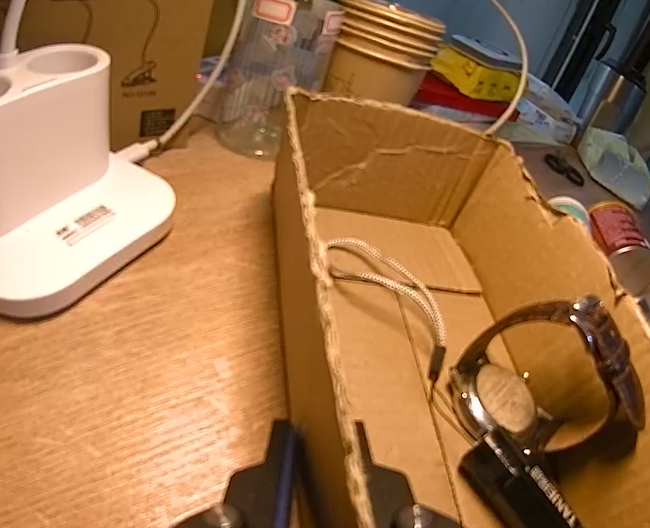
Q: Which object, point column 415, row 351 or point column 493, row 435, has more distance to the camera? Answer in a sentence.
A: I'd go with point column 415, row 351.
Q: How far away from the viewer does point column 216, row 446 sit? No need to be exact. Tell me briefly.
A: Looks like 12 centimetres.
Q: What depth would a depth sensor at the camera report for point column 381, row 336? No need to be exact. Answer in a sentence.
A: It's about 18 centimetres away.
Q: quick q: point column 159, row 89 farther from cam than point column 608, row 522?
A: yes
